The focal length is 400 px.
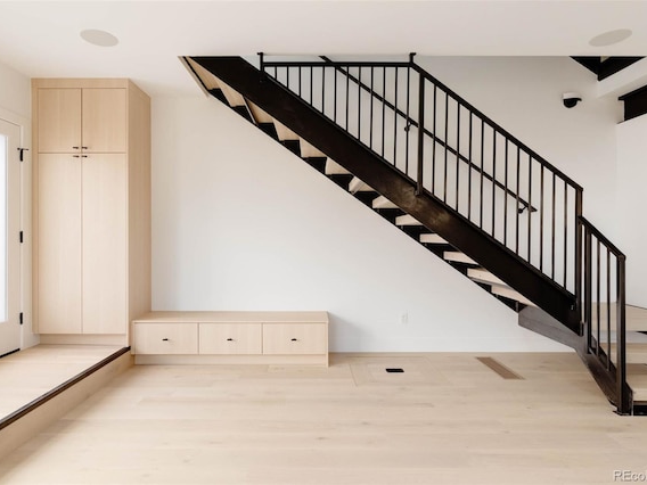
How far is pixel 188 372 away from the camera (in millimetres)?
3908

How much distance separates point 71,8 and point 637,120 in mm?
5448

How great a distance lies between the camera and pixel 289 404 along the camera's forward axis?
3.18m

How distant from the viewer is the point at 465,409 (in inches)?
122

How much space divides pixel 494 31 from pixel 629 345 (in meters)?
2.88

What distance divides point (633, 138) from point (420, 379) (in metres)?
3.59

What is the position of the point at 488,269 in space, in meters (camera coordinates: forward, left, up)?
(3.30, -1.35, -0.22)

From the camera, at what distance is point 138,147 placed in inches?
167

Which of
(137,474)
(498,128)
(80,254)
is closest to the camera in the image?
(137,474)

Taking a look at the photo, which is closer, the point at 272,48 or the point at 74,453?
the point at 74,453

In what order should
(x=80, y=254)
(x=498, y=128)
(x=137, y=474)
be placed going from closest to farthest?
(x=137, y=474), (x=498, y=128), (x=80, y=254)

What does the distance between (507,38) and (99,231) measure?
13.4ft

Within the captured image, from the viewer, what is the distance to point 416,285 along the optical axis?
462cm

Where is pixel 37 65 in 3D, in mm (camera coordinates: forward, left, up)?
(3666, 2629, 1625)

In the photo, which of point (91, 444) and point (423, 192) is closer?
point (91, 444)

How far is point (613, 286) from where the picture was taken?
4732 mm

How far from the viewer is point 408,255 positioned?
4604 mm

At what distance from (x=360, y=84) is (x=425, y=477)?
3.15m

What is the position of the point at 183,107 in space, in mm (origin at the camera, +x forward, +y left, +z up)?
(4539, 1584, 1532)

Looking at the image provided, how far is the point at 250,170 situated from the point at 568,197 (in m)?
3.60

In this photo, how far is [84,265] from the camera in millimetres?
4013

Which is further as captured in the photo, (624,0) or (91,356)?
(91,356)

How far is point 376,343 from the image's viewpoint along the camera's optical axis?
15.1 feet
